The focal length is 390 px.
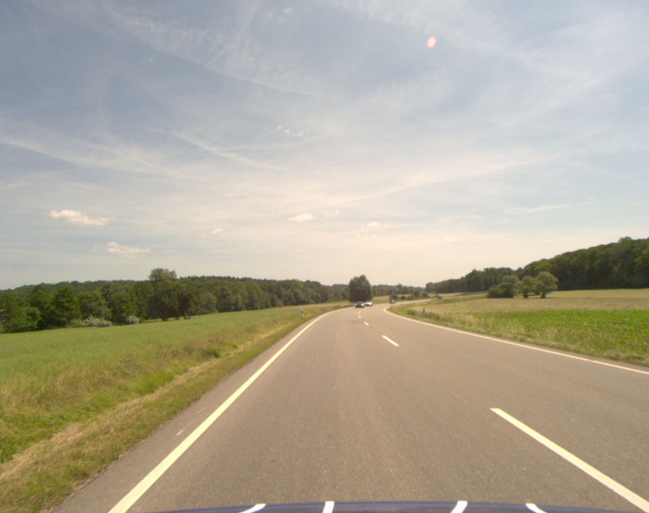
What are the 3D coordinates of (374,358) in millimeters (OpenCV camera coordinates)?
(1439, 2915, 10936)

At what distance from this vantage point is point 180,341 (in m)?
20.6

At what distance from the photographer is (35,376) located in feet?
37.2

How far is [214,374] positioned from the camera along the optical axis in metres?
9.05

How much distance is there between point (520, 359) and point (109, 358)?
14.0m

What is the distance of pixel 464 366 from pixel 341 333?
11065 millimetres

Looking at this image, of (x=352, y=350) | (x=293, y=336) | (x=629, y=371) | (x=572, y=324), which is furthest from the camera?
(x=572, y=324)

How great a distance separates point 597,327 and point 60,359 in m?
32.5

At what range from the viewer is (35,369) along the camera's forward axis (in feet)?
42.7

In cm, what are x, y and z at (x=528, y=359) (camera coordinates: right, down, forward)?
(561, 281, 1043)

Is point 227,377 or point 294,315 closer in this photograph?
point 227,377

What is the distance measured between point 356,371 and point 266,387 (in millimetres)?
2435

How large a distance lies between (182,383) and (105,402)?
2.27 metres

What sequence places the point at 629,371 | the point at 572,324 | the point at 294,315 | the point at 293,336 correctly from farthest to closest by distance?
1. the point at 294,315
2. the point at 572,324
3. the point at 293,336
4. the point at 629,371

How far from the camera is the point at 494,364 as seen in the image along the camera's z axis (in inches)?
377

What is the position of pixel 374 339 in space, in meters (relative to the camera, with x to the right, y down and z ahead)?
(2.15, 3.56, 16.42)

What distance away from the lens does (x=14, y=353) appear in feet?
65.6

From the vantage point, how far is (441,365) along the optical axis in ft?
31.1

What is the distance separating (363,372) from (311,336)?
30.8 feet

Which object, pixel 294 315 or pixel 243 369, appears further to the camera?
pixel 294 315

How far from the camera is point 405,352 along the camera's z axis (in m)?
12.1

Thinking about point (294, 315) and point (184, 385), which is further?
point (294, 315)

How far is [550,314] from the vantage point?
4448 cm
